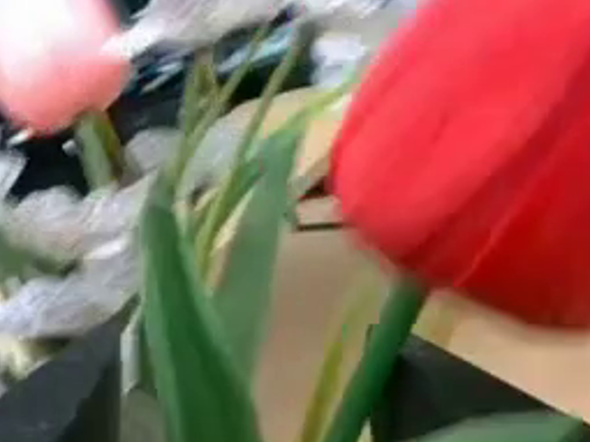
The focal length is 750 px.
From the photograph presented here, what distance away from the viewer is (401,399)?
92mm

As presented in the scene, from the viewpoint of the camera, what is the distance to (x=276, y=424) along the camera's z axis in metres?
0.52

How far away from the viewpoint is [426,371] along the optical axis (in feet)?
0.29

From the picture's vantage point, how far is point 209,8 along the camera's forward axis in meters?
0.15

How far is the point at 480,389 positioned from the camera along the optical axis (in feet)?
0.28

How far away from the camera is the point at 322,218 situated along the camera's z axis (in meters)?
0.80

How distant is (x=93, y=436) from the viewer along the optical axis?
79 millimetres
